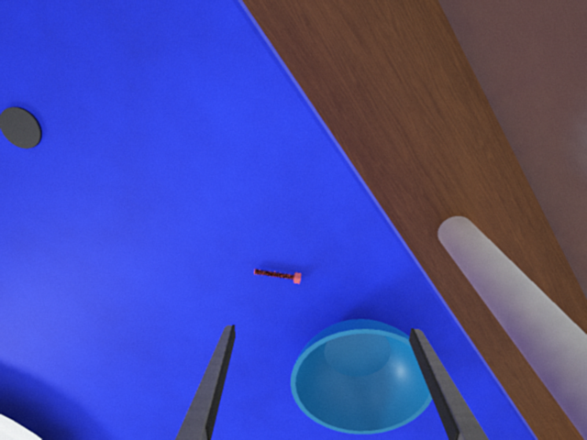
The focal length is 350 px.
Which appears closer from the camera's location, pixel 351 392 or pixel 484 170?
pixel 351 392

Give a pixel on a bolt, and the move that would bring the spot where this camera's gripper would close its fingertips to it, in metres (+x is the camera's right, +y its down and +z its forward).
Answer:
(282, 275), offset (-0.018, -0.007, 0.084)

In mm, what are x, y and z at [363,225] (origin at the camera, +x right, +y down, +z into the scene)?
(40, 3, 199)

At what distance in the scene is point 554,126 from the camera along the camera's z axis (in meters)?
0.586

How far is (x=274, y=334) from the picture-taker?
0.235 metres

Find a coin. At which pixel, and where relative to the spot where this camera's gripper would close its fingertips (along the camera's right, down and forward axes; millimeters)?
[20, 127], offset (-157, -90, 59)

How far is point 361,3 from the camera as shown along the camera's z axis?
71.7 cm

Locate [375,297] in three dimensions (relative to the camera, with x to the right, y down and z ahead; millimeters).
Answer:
(52, 49, 218)

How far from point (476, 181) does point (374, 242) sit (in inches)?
30.42

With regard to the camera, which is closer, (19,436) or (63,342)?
(63,342)

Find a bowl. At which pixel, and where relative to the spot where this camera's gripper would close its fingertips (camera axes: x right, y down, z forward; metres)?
[359,379], offset (0.036, 0.069, 0.113)

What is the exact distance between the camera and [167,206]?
201 mm

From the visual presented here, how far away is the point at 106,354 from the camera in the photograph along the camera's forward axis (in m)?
0.251

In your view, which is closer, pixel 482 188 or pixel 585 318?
pixel 482 188

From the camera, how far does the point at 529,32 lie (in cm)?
49.8

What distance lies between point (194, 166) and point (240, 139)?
30 mm

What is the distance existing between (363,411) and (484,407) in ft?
0.309

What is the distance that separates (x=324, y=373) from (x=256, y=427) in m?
0.087

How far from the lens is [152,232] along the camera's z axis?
20.8 centimetres

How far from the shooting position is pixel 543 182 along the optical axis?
2.516 feet
